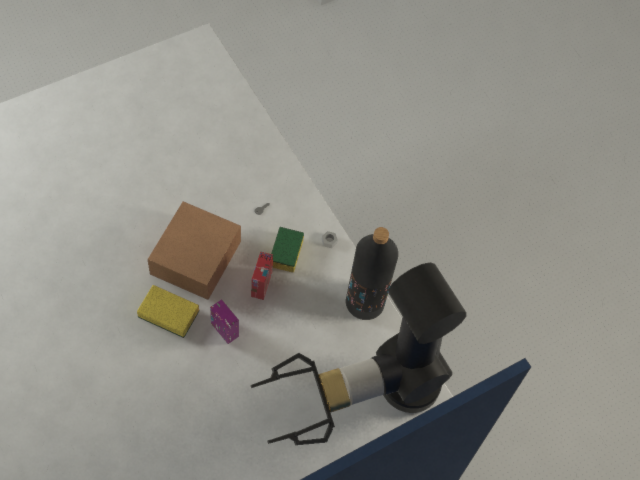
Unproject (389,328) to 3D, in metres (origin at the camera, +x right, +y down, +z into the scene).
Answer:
(0.153, 0.195, 2.278)

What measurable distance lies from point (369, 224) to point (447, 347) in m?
0.459

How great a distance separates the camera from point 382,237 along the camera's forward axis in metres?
2.030

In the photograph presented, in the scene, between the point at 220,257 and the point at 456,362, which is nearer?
the point at 220,257

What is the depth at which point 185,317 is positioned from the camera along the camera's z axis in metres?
2.227

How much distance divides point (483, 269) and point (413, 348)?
4.353ft

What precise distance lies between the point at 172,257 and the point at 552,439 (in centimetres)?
127.4

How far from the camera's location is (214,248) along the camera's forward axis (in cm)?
226.3

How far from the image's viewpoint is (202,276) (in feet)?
7.309

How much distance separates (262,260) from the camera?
2241mm

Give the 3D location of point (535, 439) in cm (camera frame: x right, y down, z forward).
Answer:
(60.1, 55.6, 288.7)

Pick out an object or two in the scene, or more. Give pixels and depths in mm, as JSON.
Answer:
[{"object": "bottle", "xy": [371, 274], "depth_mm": 2094}]

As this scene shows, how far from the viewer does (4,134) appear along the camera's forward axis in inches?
96.77

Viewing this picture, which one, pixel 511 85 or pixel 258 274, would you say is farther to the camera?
pixel 511 85

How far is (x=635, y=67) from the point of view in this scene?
356.4 cm

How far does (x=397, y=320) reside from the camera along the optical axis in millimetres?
2288

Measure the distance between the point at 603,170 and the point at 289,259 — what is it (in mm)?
1457

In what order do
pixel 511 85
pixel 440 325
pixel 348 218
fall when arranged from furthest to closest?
1. pixel 511 85
2. pixel 348 218
3. pixel 440 325
